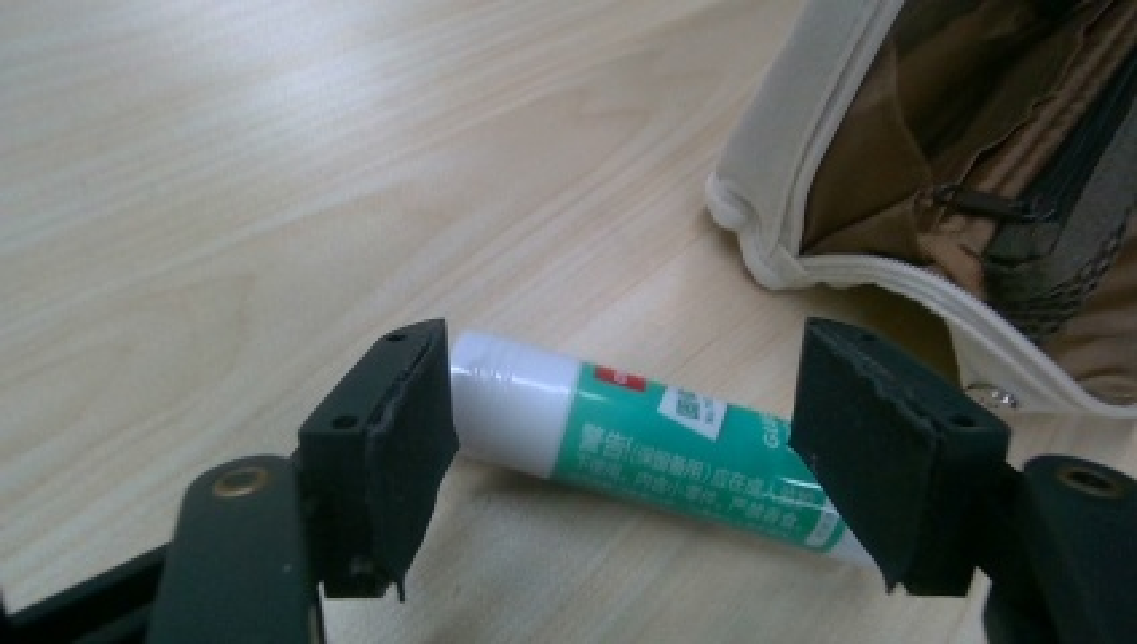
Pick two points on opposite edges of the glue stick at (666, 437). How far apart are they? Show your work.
Real span ≈ 2.4 cm
Edges: (648, 504), (679, 390)
Apparent span = sqrt((679 - 648)^2 + (504 - 390)^2) = 118 px
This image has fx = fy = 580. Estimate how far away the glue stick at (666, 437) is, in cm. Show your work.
Distance = focal length * real span / apparent span = 580 * 2.4 / 118 = 11.8 cm
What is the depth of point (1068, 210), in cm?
11.5
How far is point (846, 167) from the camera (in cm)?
12.7
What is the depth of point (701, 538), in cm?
12.8
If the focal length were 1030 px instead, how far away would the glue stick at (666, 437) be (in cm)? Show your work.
Distance = focal length * real span / apparent span = 1030 * 2.4 / 118 = 20.9 cm
